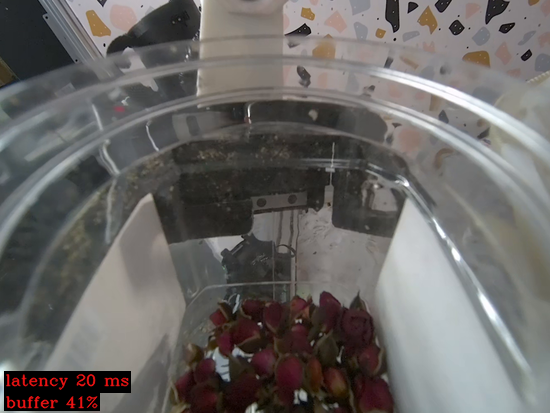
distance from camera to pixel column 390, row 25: 0.56 m
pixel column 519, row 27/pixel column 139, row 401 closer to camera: Pixel column 139, row 401
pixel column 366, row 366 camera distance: 0.09 m
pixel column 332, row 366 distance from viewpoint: 0.09 m
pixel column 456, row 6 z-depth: 0.53 m
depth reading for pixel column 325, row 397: 0.08 m
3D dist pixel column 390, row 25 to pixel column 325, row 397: 0.66 m
